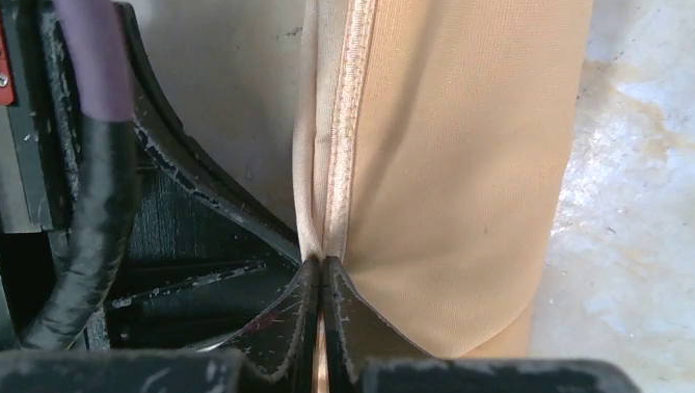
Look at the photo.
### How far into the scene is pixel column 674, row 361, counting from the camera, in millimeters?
About 149 mm from the camera.

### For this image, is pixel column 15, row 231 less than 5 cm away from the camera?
no

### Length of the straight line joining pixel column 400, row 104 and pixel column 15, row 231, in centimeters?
~10.2 cm

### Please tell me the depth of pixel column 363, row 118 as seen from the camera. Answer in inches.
Close to 5.2 in.

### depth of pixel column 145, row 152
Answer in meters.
Depth: 0.112 m.

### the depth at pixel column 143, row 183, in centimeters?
Approximately 12.3 cm.

